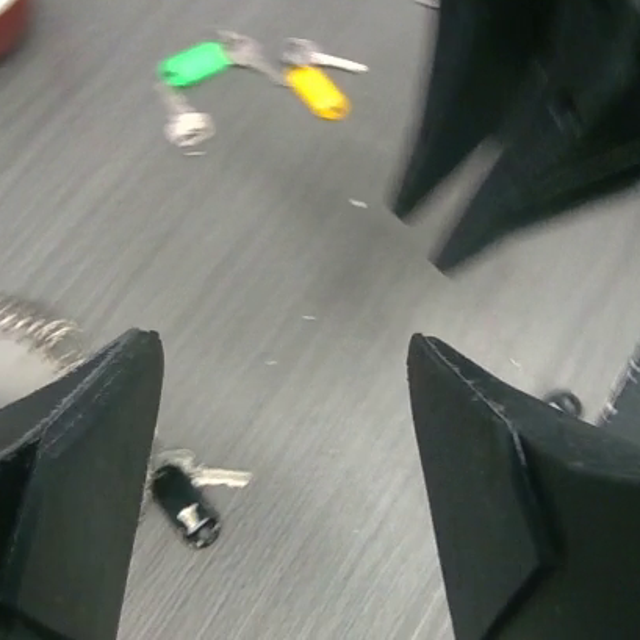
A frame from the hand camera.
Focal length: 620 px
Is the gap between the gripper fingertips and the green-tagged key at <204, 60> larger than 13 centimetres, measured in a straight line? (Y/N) Y.
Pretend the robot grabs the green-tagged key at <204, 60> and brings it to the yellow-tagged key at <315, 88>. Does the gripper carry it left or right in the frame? right
